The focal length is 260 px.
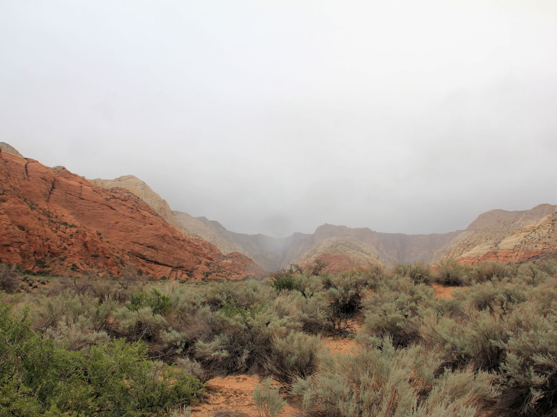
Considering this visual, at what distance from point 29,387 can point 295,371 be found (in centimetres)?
273

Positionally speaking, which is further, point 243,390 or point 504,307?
point 504,307

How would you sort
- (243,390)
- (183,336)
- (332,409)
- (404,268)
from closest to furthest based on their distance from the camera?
(332,409) → (243,390) → (183,336) → (404,268)

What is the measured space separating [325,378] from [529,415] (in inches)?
78.2

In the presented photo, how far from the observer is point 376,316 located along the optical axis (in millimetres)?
5050

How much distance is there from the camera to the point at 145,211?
1898 inches

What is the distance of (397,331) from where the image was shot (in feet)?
15.8

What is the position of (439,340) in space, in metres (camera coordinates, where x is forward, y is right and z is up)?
(3.84, 2.38, -1.97)

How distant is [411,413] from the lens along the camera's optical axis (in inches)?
80.8

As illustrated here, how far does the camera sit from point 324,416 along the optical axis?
7.86 feet

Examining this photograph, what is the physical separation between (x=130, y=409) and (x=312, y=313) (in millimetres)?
4324

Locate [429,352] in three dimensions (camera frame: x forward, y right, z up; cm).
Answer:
(323, 188, -181)

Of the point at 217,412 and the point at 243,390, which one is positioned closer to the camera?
the point at 217,412

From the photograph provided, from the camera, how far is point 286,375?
3.49 meters

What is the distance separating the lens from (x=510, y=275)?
8.28 metres

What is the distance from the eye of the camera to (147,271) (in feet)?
113

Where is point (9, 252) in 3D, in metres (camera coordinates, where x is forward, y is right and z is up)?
(24.47, -25.95, -4.29)

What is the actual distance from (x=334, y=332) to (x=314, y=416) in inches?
142

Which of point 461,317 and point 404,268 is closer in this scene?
point 461,317

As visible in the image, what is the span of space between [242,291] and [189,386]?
4.01 m

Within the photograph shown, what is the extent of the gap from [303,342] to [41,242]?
117 feet

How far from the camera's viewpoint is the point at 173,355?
420 centimetres

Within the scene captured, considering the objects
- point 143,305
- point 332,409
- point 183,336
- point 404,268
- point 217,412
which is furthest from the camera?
point 404,268
